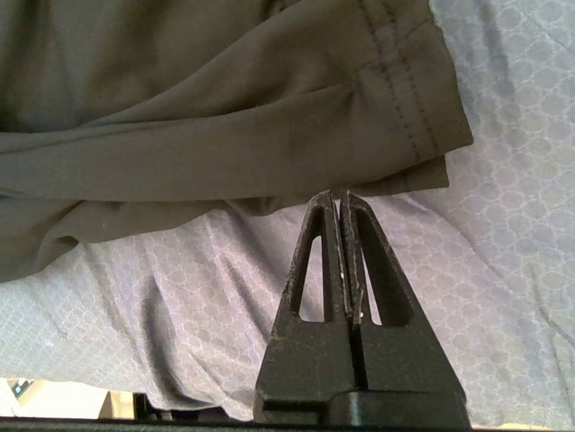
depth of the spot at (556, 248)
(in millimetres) 134
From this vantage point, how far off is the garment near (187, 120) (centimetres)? 15.3
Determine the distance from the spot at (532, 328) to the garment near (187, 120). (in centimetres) 15.6
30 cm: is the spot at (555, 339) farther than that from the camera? No
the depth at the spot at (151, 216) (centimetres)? 18.6
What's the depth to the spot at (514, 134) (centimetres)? 13.4
